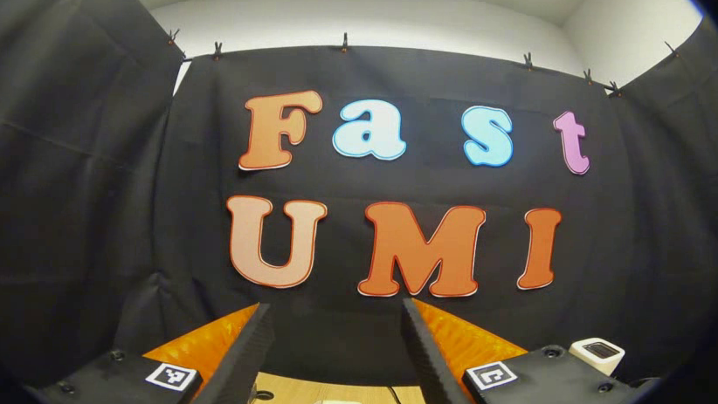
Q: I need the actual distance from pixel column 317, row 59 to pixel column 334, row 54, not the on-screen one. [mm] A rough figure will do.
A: 58 mm.
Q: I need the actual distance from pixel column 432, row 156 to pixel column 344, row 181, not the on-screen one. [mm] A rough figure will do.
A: 240 mm.
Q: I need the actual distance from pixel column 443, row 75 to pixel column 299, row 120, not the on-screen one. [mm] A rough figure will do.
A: 462 mm.
